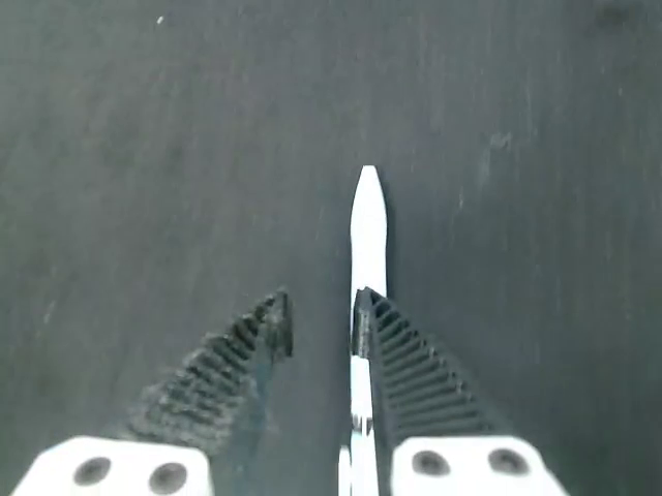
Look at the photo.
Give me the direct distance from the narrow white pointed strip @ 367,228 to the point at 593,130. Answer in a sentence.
My estimate is 79mm.
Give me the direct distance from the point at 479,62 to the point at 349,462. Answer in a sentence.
My estimate is 135mm.
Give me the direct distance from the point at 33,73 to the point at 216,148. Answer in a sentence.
My estimate is 61mm.
